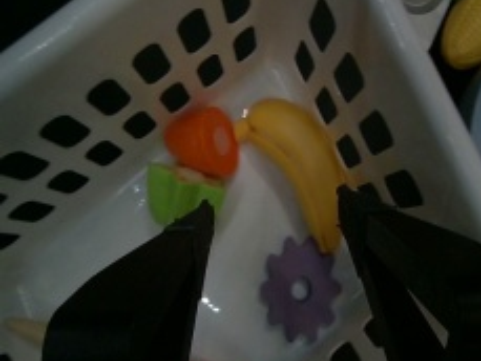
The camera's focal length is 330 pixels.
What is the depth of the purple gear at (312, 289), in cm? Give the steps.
Actual size ≈ 5.5 cm
Edges: (261, 289), (341, 289)
Apparent size = 341 - 261 = 80 px
Depth = focal length · actual size / apparent size = 330 · 5.5 / 80 = 22.7 cm
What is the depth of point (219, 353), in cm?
23.0
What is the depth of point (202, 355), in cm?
23.0
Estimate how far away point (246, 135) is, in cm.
22.6
